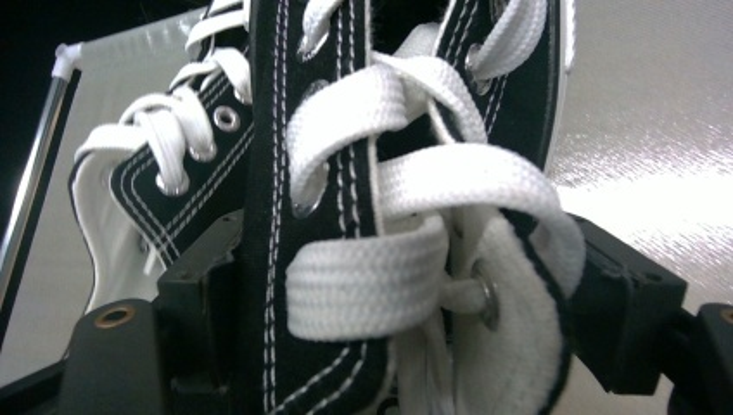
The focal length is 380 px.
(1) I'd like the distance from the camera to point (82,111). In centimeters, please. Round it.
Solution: 27 centimeters
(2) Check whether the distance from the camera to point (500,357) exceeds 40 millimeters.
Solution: yes
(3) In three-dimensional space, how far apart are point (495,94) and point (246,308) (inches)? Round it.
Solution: 3 inches
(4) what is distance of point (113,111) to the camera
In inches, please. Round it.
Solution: 10 inches
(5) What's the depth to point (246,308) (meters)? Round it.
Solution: 0.07 meters
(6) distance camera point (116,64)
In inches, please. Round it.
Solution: 11 inches
